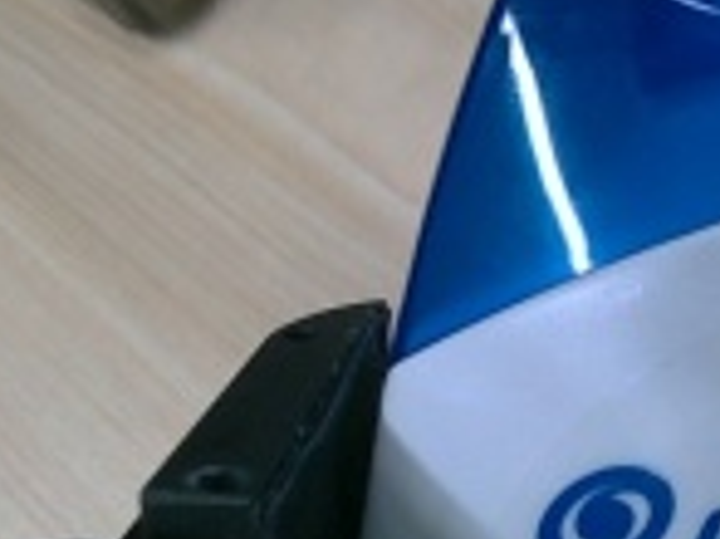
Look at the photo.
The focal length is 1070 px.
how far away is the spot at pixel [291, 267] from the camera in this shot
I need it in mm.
Roughly 176 mm from the viewpoint.
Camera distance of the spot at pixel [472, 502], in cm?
I'd say 7.8 cm.
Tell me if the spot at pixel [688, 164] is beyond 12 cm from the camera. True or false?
False.
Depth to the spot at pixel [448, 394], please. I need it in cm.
Estimated at 8.0 cm.
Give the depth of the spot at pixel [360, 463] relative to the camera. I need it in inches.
The depth is 3.4 in.
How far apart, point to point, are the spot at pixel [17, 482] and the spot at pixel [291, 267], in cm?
Looks like 5.4 cm.
